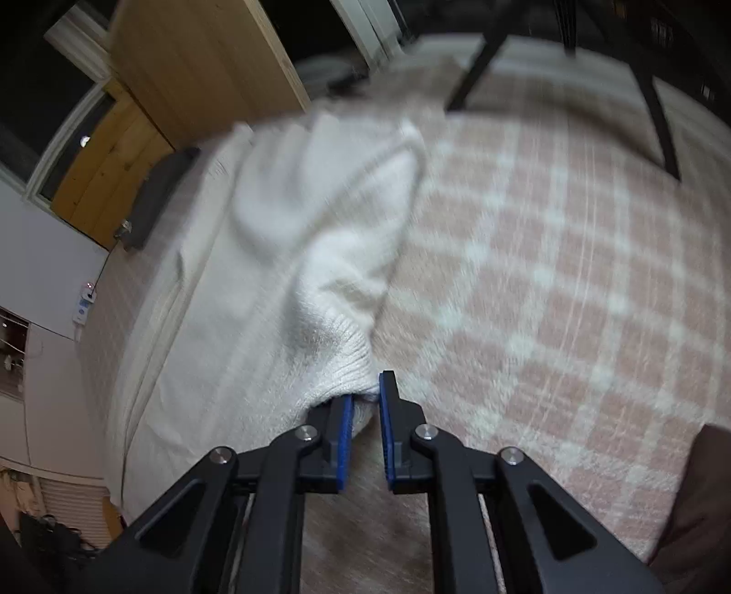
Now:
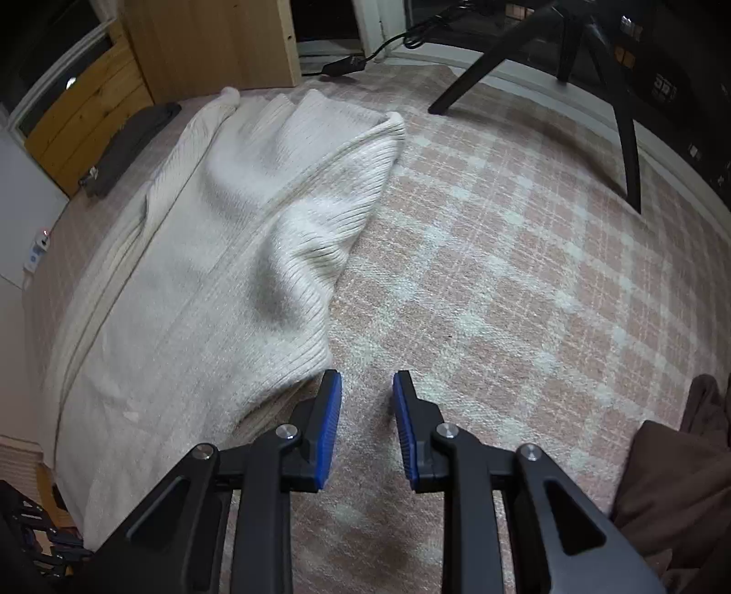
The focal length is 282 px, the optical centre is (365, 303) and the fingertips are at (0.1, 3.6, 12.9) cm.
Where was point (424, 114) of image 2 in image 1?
[440, 116]
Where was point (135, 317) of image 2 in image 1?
[189, 368]
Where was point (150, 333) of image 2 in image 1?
[204, 383]
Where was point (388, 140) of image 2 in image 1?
[404, 155]
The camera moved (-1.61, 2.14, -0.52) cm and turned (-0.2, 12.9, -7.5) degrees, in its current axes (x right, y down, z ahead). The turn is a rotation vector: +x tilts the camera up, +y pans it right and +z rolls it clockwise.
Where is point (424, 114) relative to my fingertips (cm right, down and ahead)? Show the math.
Same point in image 1: (440, 116)
Lens distortion: too large to triangulate
Depth ≈ 21.3 cm
Right of the camera ≈ 5.4 cm
Down from the camera ≈ -17.6 cm
From the fingertips = (right, down, depth) - fingertips = (5.4, -17.6, 21.3) - (0.1, 3.6, 12.9) = (5.3, -21.2, 8.4) cm
Between the fingers? no
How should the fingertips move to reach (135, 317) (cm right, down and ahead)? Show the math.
Same point in image 1: (189, 368)
Lens distortion: too large to triangulate
Depth ≈ 16.9 cm
Right of the camera ≈ -18.4 cm
Down from the camera ≈ 1.1 cm
From the fingertips = (right, down, depth) - fingertips = (-18.4, 1.1, 16.9) - (0.1, 3.6, 12.9) = (-18.5, -2.5, 4.0) cm
Between the fingers? no
